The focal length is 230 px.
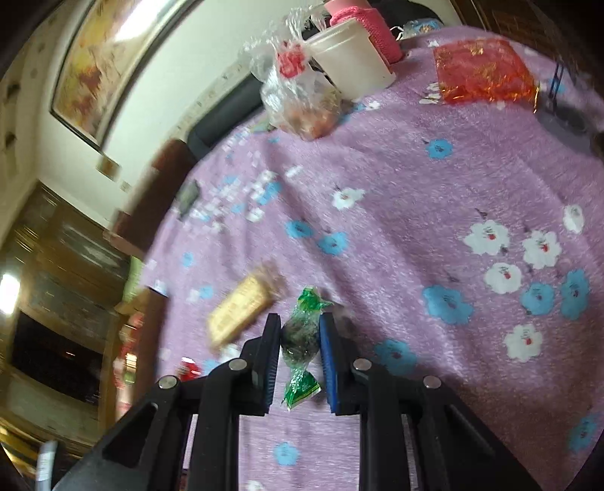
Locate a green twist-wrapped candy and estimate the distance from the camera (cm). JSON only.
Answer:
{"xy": [302, 340], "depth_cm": 11.7}

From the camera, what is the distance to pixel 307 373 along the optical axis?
0.114 metres

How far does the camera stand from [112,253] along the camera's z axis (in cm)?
252.2

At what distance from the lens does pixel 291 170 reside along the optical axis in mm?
246

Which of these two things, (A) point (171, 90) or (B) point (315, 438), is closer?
(B) point (315, 438)

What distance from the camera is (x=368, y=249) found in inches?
5.53

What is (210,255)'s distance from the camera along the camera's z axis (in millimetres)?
278

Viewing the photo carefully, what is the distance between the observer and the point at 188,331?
0.780 feet

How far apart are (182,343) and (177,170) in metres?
1.668

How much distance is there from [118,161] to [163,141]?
26.44 inches

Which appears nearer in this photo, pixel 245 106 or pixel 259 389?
pixel 259 389

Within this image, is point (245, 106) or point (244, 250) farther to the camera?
point (245, 106)

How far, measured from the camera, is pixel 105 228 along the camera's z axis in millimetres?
2472

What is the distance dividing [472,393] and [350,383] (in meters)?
0.060

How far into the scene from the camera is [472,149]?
0.119 m

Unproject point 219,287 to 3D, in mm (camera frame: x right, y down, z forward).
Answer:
(-83, 28, 231)

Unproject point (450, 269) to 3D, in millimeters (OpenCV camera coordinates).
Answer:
(79, 5, 103)

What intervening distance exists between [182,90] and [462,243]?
1.921 meters
